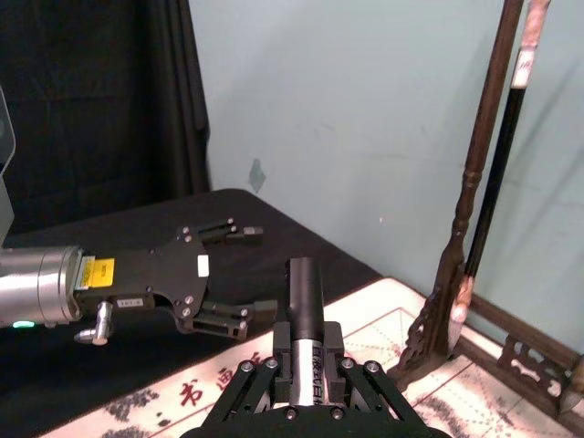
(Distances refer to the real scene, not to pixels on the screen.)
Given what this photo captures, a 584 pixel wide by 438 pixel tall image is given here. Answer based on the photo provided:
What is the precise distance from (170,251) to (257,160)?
0.453m

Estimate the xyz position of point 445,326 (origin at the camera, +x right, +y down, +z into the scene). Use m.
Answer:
(0.131, 0.090, 0.300)

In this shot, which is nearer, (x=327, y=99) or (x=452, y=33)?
(x=452, y=33)

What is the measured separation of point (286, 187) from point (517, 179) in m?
0.393

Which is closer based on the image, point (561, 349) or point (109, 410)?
point (561, 349)

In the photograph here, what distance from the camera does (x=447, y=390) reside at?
0.328 metres

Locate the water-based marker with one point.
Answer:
(307, 291)

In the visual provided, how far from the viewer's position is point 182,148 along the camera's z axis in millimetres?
835

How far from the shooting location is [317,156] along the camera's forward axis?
56.2cm

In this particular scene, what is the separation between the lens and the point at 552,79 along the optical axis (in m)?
0.289

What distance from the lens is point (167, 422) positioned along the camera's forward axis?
30.1 cm

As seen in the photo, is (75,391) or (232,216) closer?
(75,391)

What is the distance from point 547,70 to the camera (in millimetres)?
290

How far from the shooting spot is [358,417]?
0.109m

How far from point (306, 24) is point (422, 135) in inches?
9.58

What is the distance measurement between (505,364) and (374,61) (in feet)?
1.132

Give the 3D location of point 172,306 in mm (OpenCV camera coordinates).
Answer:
(-88, 65, 267)

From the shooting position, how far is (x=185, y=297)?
0.262 metres
